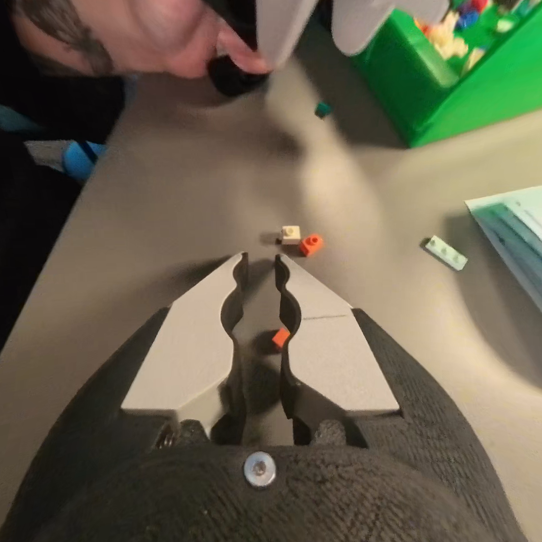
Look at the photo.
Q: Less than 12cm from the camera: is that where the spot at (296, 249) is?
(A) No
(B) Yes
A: A
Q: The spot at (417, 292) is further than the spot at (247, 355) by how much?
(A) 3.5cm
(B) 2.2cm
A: B
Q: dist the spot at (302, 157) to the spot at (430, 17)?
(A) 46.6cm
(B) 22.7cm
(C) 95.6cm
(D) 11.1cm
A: D
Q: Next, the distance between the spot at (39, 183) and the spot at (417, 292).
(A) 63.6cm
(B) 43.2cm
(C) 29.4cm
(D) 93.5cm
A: C
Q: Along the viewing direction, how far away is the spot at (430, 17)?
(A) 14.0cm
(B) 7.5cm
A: B
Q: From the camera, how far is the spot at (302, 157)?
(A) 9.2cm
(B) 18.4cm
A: B
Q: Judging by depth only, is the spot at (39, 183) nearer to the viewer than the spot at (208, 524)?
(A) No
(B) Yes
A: A
